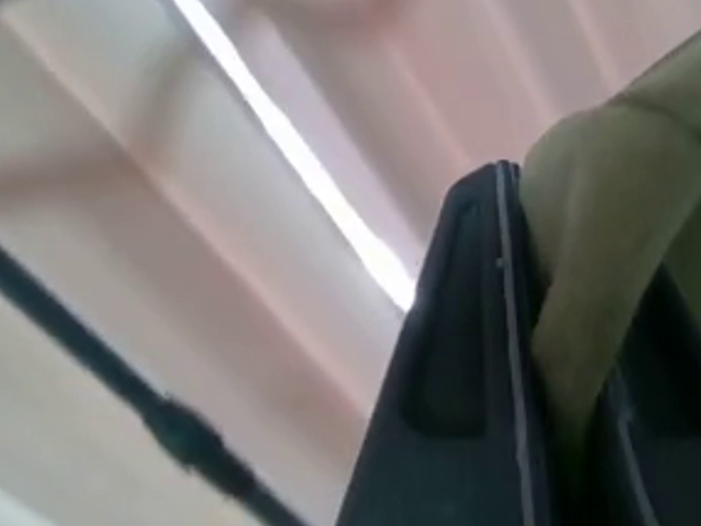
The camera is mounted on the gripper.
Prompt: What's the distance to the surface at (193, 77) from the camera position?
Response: From where the picture was taken, the surface at (193, 77) is about 59.9 cm away.

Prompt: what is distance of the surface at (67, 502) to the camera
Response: The camera is separated from the surface at (67, 502) by 80.3 cm.

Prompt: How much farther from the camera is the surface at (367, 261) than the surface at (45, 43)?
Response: The front-to-back separation from the surface at (45, 43) back to the surface at (367, 261) is 11.4 cm.

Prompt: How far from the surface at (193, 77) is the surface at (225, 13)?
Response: The estimated distance from the surface at (193, 77) to the surface at (225, 13) is 5.7 cm.

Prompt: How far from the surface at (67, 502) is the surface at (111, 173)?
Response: Measured in 3D, the distance from the surface at (111, 173) to the surface at (67, 502) is 32.9 cm.

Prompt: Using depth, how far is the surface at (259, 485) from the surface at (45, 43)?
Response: Between the surface at (259, 485) and the surface at (45, 43), the distance is 35.1 cm.

